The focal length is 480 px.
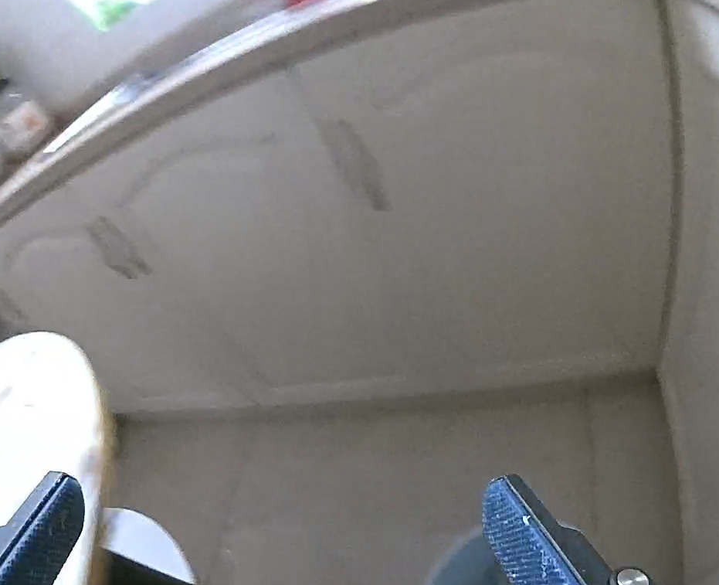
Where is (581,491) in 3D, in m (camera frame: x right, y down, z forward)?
(0.412, 0.336, 0.732)

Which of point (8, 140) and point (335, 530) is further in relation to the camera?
point (8, 140)

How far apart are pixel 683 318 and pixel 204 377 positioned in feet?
3.027

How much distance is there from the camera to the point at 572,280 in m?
0.643

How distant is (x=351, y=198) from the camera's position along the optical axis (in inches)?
23.75

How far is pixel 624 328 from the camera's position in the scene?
0.693m

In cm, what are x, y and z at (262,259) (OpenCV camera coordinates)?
(-14.5, -5.1, 70.2)

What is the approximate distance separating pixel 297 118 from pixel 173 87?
0.155m

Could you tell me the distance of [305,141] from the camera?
55.0 centimetres

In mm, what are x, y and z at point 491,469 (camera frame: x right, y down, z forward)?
(258, 322, 826)

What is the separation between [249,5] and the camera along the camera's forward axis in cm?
90.9

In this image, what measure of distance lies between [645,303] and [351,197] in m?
0.477

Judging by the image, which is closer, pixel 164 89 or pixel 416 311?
pixel 164 89

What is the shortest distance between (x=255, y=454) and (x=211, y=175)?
2.266 feet

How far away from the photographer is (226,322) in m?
0.828

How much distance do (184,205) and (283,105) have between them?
8.83 inches

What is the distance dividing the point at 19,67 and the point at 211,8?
24.46 inches

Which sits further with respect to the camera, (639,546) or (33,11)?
(33,11)

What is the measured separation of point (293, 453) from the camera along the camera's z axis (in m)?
1.003

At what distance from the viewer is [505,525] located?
97mm

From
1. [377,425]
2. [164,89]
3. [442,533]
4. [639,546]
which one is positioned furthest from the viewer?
[377,425]

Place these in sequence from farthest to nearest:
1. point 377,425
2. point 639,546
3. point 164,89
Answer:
1. point 377,425
2. point 639,546
3. point 164,89

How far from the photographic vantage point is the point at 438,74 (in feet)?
1.539
